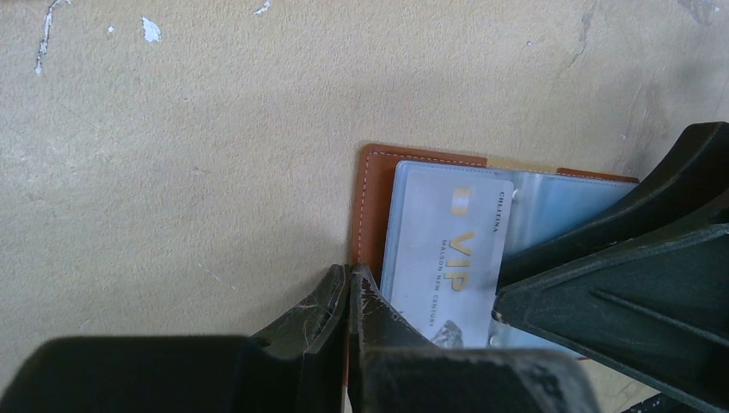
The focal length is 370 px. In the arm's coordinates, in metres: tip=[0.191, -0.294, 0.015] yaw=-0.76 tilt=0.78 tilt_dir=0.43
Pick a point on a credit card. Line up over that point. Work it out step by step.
Credit card: pixel (451, 201)
Spot straight below the gripper: (346, 268)
Error right in the image ≈ 0.040 m
Error up in the image ≈ 0.029 m
Image right, in the arm's axes = (cos(yaw), sin(yaw)) = (cos(-0.76), sin(-0.76)) = (0.725, -0.689)
Image up, in the arm's axes = (-sin(yaw), cos(yaw)) = (0.689, 0.725)
Move = error right × image right + error up × image up = 0.040 × (0.725, -0.689) + 0.029 × (0.689, 0.725) = (0.049, -0.007) m
Target = tip + move = (0.191, -0.294) + (0.049, -0.007) = (0.240, -0.301) m
Length of the move = √(0.049² + (-0.007)²) = 0.049 m
Lined up already (within 0.02 m)? 0.049 ≥ 0.02, so no
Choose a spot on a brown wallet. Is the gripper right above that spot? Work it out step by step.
Brown wallet: pixel (381, 157)
Spot straight below the gripper: (346, 268)
Error right in the image ≈ 0.012 m
Error up in the image ≈ 0.046 m
Image right, in the arm's axes = (cos(yaw), sin(yaw)) = (cos(-0.76), sin(-0.76)) = (0.725, -0.689)
Image up, in the arm's axes = (-sin(yaw), cos(yaw)) = (0.689, 0.725)
Move = error right × image right + error up × image up = 0.012 × (0.725, -0.689) + 0.046 × (0.689, 0.725) = (0.040, 0.025) m
Target = tip + move = (0.191, -0.294) + (0.040, 0.025) = (0.231, -0.269) m
Length of the move = √(0.040² + 0.025²) = 0.047 m
Lined up (within 0.02 m)? 0.047 ≥ 0.02, so no
